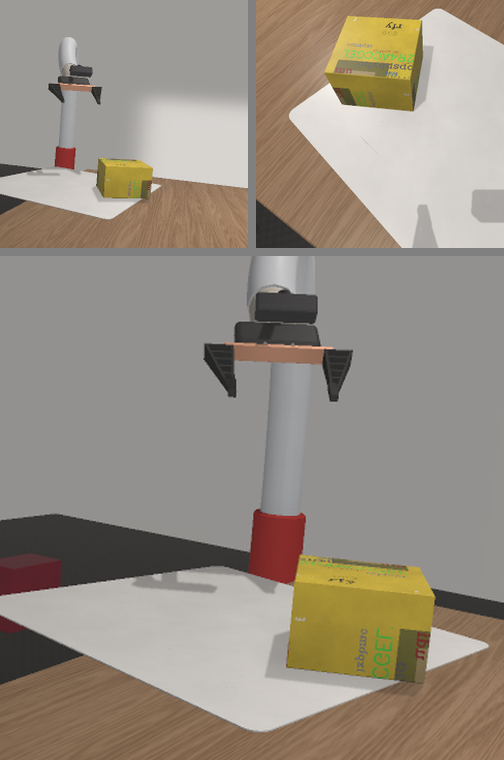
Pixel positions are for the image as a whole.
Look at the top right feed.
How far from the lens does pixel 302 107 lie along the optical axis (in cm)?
39.3

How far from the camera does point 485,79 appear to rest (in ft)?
1.182

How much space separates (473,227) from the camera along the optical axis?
0.262m

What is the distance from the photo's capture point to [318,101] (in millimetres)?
393

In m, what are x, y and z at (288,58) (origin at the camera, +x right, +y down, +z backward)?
(-0.155, -0.114, -0.454)

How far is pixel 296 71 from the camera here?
1.427ft

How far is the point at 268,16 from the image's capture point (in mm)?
524

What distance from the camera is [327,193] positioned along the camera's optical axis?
12.51 inches

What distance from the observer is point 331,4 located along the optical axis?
0.515 metres
